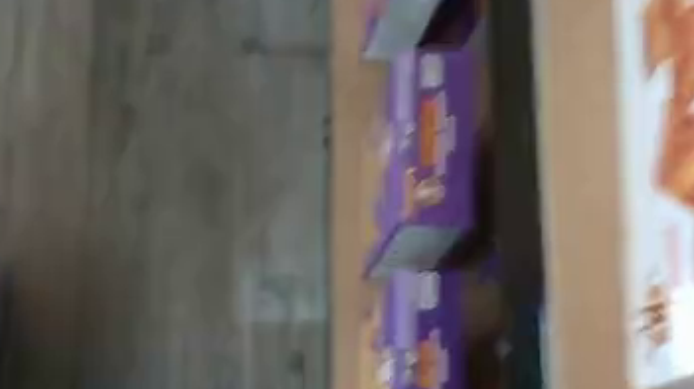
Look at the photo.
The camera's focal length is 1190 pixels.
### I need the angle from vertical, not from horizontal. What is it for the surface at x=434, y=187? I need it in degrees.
Approximately 87 degrees

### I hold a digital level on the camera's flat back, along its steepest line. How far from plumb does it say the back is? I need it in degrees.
Approximately 73 degrees

